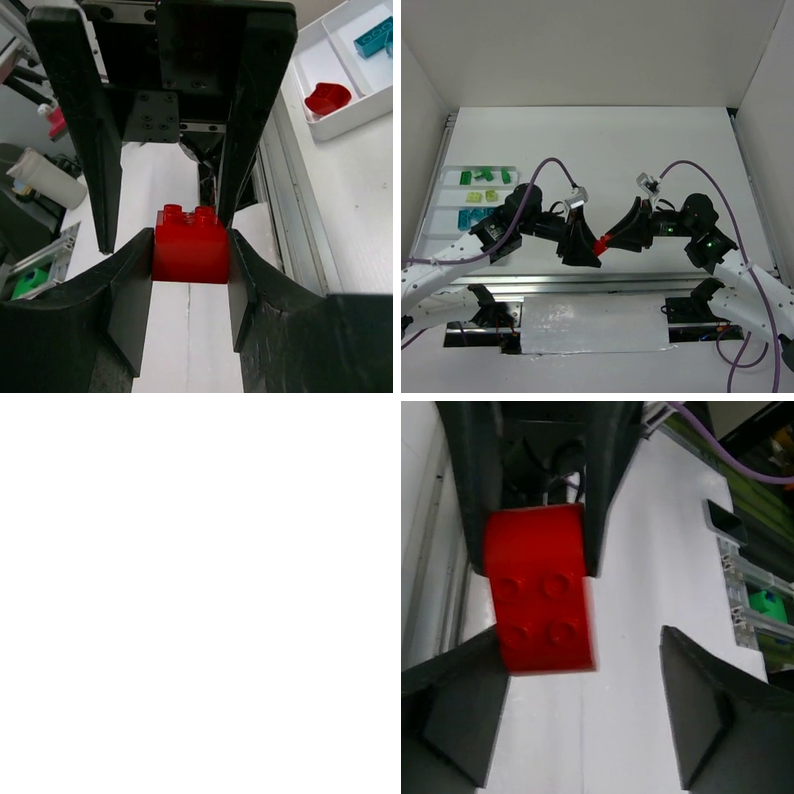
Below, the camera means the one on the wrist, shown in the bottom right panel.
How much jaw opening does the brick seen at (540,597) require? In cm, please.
3.0

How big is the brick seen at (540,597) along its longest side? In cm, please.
5.7

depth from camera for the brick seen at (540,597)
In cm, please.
11.8

